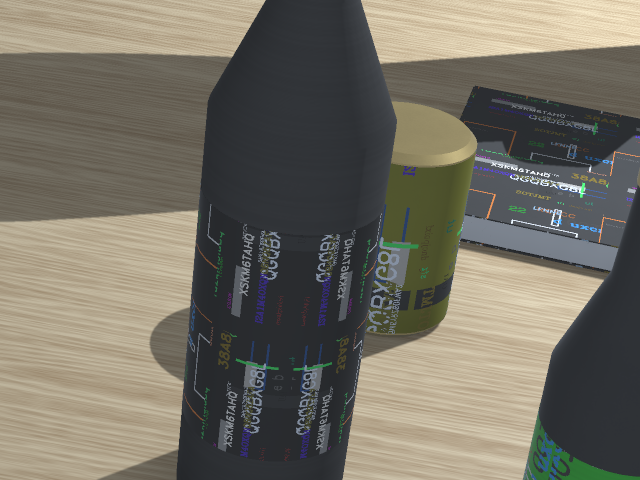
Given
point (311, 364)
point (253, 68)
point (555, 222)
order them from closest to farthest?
point (253, 68) → point (311, 364) → point (555, 222)

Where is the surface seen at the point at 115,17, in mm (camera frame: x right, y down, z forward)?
(-162, -177, 1166)

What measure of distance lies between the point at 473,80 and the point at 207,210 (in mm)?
582

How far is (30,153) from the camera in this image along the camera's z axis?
0.94 m

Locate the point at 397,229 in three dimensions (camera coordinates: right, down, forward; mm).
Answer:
(40, -5, 759)

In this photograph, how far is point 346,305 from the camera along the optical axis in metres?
0.60

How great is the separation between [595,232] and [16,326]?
0.35 metres

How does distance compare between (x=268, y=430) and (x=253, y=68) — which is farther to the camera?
(x=268, y=430)

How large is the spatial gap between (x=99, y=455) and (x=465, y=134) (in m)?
0.25

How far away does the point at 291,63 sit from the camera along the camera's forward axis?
21.69 inches

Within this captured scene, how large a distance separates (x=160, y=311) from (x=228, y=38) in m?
0.41

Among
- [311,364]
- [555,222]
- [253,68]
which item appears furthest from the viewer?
[555,222]

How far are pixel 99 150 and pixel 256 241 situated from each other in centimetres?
40.3

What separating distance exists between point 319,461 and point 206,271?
101 millimetres

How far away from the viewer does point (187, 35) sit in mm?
1150

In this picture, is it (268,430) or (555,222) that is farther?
(555,222)

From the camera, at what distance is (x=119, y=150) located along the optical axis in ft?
3.14

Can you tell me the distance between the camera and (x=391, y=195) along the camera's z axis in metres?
0.75

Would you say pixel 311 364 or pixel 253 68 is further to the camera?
pixel 311 364

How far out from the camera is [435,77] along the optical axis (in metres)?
1.13

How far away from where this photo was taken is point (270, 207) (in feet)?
1.86

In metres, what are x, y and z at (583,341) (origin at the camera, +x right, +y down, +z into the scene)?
(0.093, 0.036, 0.517)

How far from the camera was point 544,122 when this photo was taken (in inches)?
40.59
